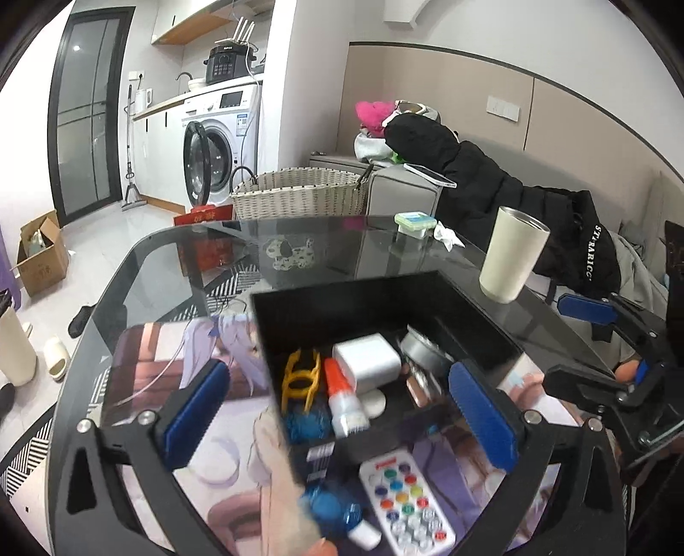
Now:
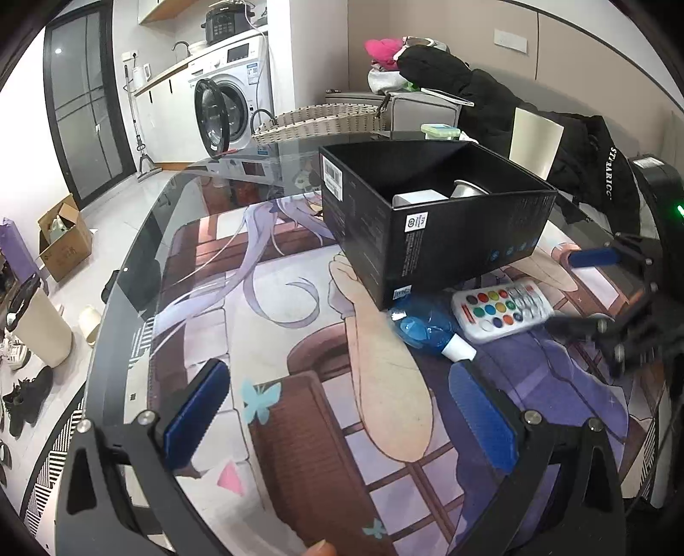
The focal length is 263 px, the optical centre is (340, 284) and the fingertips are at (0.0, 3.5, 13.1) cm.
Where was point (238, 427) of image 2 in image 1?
out of view
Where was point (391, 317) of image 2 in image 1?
[303, 495]
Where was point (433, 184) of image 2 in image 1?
[383, 325]
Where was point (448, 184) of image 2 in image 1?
[400, 326]
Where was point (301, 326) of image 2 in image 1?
[220, 488]
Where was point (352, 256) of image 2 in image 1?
[278, 417]
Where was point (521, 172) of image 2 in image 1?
[491, 327]
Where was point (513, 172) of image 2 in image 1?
[482, 324]
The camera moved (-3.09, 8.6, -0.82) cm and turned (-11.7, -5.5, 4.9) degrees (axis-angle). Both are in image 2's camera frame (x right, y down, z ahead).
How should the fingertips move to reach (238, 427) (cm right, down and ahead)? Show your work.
In image 1: out of view, so can't triangulate
Depth by eye ≈ 11.4 cm
Right of the camera ≈ -5.3 cm
Down from the camera ≈ 7.4 cm
From the fingertips = (right, down, depth) − fingertips = (-5.3, 7.4, 11.4) − (0.0, 3.5, 13.1) = (-5.3, 3.9, -1.7) cm
Is that point where the fingertips would close? no
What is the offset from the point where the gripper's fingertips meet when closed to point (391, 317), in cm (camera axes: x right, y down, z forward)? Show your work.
In image 1: (303, 495)
Lens distortion: too large to triangulate
Depth by eye ≈ 15.4 cm
Right of the camera = (x − centre x) × depth ÷ focal length = (391 − 340) × 15.4 ÷ 263 = 3.0 cm
Down from the camera = (y − centre y) × depth ÷ focal length = (317 − 284) × 15.4 ÷ 263 = 1.9 cm
From the fingertips = (right, down, depth) − fingertips = (3.0, 1.9, 15.4) − (0.0, 3.5, 13.1) = (3.0, -1.6, 2.3) cm
Is that point where the fingertips would close? no
